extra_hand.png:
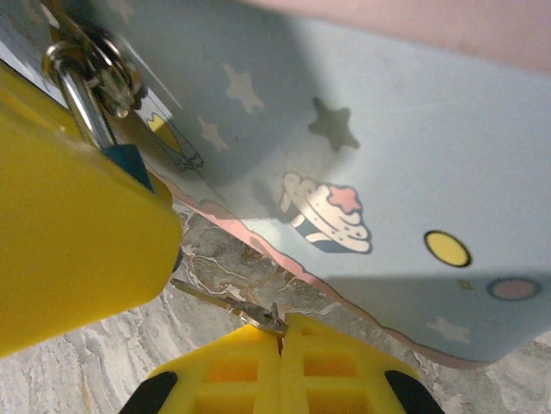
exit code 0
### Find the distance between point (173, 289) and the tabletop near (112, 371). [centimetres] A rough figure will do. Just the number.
5

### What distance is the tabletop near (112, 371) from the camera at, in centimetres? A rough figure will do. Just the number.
15

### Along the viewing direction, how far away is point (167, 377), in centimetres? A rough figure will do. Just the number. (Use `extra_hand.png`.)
6

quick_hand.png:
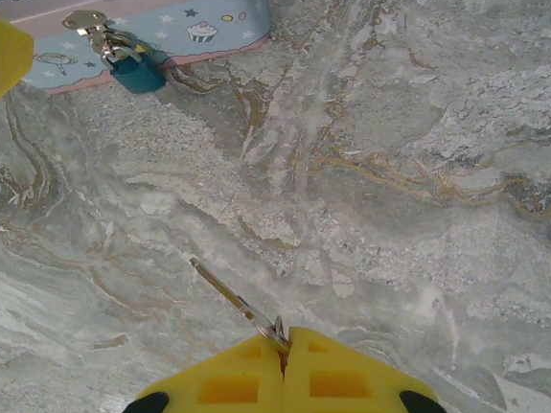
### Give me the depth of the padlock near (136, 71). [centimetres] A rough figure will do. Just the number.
22

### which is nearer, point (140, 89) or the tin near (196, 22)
tin near (196, 22)

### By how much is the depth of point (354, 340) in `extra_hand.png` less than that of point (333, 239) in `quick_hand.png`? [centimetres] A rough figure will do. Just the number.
14

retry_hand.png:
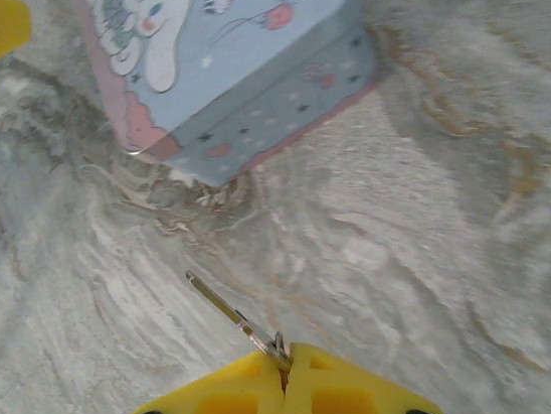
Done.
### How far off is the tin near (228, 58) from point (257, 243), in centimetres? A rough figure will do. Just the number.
11

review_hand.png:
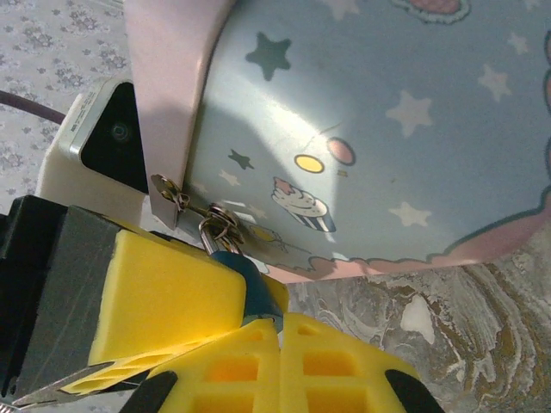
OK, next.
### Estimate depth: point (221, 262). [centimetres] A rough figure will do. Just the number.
10

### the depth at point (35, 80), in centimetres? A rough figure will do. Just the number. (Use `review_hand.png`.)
60

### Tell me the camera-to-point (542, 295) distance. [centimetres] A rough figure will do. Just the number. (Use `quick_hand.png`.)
19

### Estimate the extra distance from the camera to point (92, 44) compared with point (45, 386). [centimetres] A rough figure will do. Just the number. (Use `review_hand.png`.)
54

